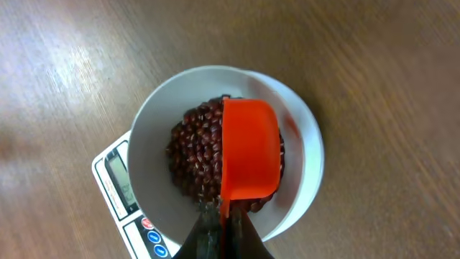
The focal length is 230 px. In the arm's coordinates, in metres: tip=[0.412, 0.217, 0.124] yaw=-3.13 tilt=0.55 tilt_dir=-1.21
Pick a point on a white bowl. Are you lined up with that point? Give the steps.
White bowl: at (149, 119)
Where the gripper would land: (257, 177)
Error right in the picture ≈ -0.072 m
Error up in the picture ≈ 0.048 m
Picture right, in the arm's axes = (cos(yaw), sin(yaw)) = (cos(-3.13), sin(-3.13)) = (-1.000, -0.012)
Picture up, in the arm's axes = (-sin(yaw), cos(yaw)) = (0.012, -1.000)
Move = error right × picture right + error up × picture up = -0.072 × (-1.000, -0.012) + 0.048 × (0.012, -1.000) = (0.073, -0.047) m
Target = tip + move = (0.412, 0.217) + (0.073, -0.047) = (0.485, 0.170) m
Length of the move = √(0.073² + (-0.047)²) = 0.087 m
Lined up (within 0.02 m)? 0.087 ≥ 0.02, so no
